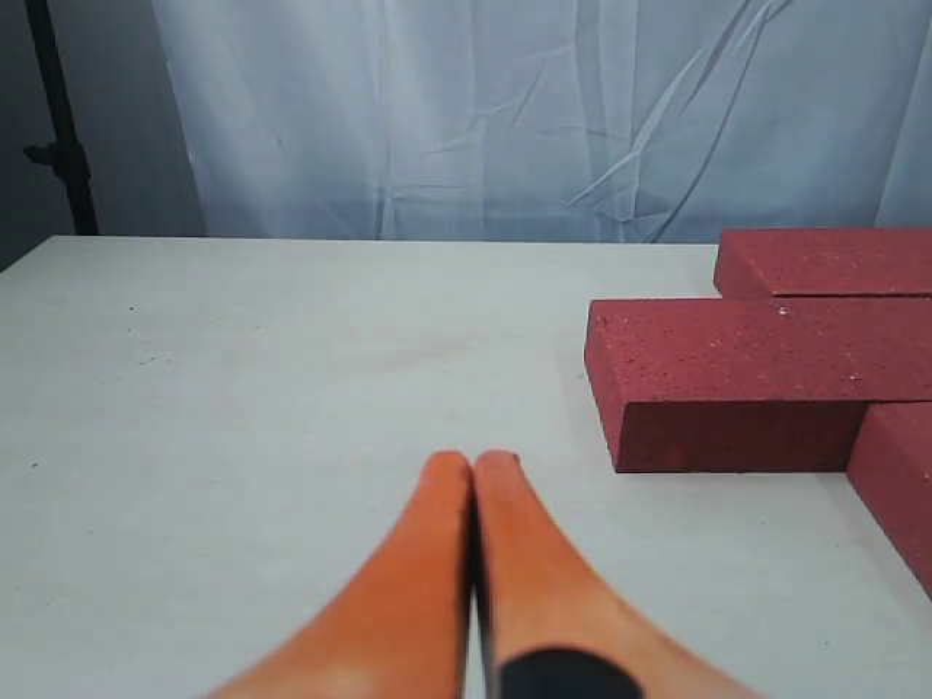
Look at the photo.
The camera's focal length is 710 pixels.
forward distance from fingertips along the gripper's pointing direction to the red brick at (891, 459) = 21.5 centimetres.
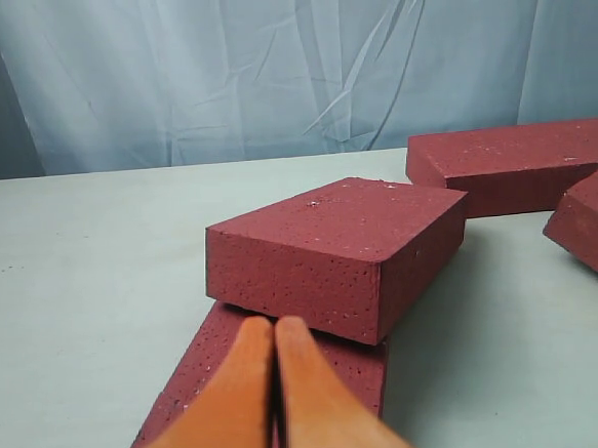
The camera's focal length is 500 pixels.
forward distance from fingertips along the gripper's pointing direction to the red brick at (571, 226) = 29.4 centimetres.
